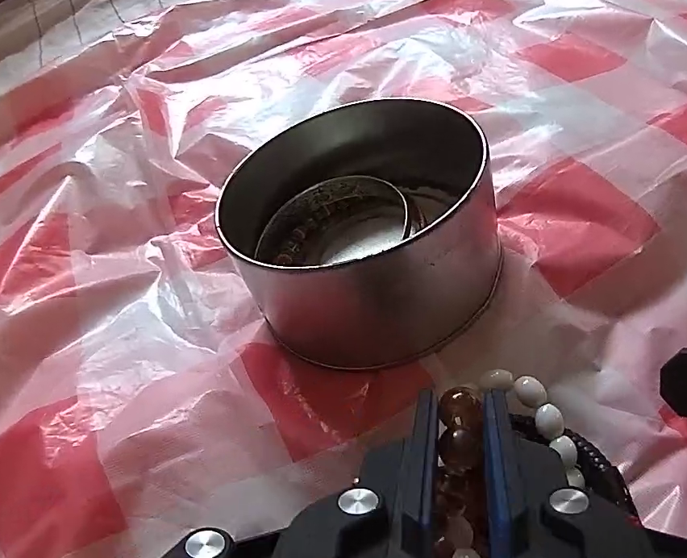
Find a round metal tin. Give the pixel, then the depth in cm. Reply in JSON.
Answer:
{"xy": [368, 271], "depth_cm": 14.0}

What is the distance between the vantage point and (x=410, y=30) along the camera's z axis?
32.6 cm

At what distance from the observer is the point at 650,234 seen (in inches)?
6.71

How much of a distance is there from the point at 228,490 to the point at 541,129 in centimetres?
20.7

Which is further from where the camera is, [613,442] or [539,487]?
[613,442]

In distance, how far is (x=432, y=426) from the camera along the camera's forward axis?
0.10 meters

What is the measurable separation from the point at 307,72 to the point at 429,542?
0.972 feet

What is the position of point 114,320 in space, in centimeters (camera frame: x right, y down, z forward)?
(-9.4, 1.6, 18.7)

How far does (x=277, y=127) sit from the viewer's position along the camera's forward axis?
0.27m

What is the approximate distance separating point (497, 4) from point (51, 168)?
0.33 m

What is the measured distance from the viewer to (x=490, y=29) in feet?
1.03

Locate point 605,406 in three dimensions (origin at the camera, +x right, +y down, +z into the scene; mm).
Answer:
(84, 42, 142)

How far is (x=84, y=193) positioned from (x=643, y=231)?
0.856 ft

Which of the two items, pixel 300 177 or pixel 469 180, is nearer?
pixel 469 180

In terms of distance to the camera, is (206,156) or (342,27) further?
(342,27)

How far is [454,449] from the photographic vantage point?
0.373 feet

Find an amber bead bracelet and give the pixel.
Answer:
(457, 448)

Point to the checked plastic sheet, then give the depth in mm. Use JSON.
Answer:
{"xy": [618, 77], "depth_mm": 248}

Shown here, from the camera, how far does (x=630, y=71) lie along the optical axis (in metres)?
0.25

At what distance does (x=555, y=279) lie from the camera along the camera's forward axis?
17.1 cm
